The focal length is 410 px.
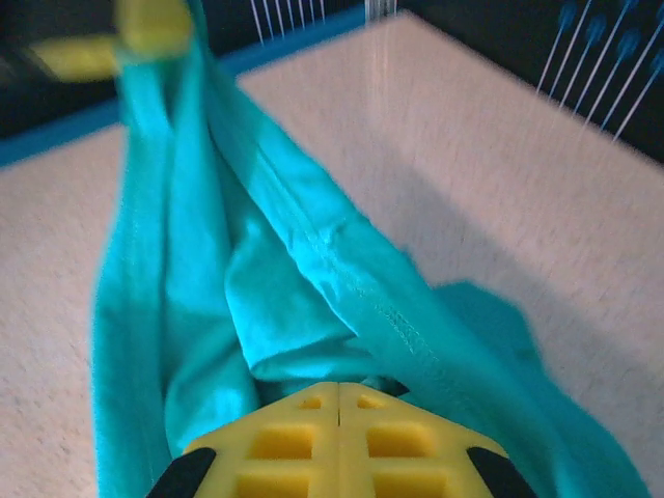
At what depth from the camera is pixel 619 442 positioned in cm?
26.7

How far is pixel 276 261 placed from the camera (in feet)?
0.656

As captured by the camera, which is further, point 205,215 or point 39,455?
point 39,455

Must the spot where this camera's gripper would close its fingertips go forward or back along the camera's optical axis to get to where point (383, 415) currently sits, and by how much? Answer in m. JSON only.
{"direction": "back", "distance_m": 0.019}

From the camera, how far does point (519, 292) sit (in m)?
0.339

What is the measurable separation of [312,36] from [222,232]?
1.764 ft

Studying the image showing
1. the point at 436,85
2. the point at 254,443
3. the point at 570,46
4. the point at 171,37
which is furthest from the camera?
the point at 436,85

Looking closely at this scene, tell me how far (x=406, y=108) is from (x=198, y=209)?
368 millimetres

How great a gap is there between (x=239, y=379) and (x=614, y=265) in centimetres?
32.9

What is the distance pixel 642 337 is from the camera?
30.8 centimetres

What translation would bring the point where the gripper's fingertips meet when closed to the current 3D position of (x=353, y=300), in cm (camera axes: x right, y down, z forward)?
(0.7, -1.4, 8.1)

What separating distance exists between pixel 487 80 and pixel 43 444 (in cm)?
58.6

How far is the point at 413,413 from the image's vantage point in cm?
7.4

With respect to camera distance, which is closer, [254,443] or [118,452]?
[254,443]

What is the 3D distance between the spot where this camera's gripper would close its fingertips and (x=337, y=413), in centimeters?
1.9

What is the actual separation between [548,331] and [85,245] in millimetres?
436

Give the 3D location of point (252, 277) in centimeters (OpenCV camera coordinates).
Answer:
(-3.9, 1.2, 19.7)

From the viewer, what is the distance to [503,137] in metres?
0.448

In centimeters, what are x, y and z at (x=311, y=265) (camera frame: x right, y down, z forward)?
(-1.0, 0.5, 18.5)

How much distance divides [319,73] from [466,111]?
0.207m

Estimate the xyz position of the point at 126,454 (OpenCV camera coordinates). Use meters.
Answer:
(-0.091, 0.089, 0.177)

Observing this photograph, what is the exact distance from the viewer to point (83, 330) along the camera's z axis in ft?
1.155

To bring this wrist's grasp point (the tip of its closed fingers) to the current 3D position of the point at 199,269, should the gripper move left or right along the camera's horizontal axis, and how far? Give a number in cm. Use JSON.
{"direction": "left", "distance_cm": 6.6}

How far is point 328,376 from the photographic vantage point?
0.177m

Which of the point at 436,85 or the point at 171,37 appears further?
the point at 436,85

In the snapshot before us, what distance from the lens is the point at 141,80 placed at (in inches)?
7.04

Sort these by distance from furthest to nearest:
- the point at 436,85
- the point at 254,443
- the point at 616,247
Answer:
the point at 436,85
the point at 616,247
the point at 254,443
